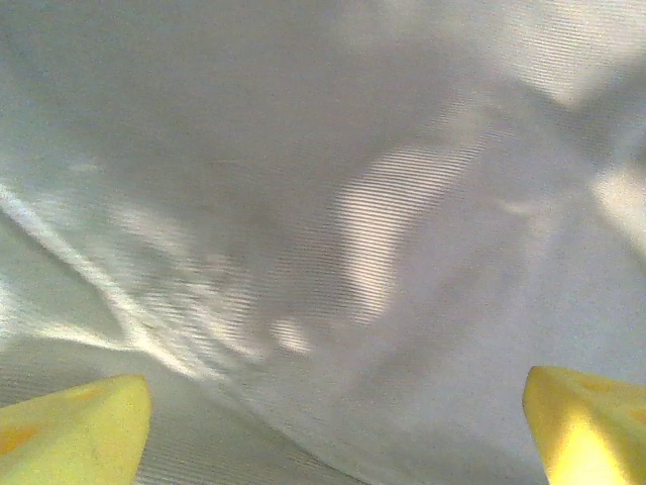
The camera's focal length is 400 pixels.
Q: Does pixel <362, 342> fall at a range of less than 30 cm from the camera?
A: yes
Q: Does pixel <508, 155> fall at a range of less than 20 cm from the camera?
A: yes
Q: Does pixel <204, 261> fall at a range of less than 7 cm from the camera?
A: no
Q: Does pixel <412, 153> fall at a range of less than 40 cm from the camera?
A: yes
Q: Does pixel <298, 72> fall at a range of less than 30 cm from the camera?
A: yes
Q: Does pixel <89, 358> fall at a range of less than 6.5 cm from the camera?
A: no
